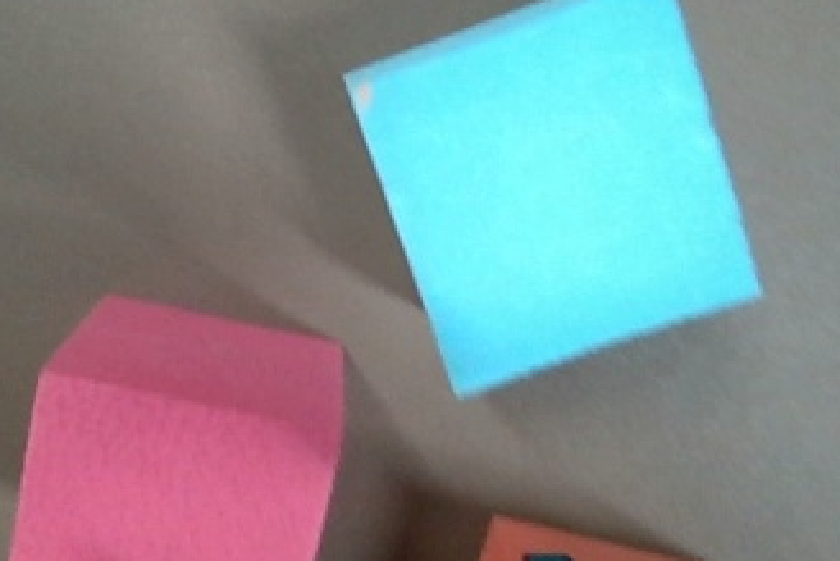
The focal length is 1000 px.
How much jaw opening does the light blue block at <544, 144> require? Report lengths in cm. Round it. 6cm
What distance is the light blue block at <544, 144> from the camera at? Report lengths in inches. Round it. 7in
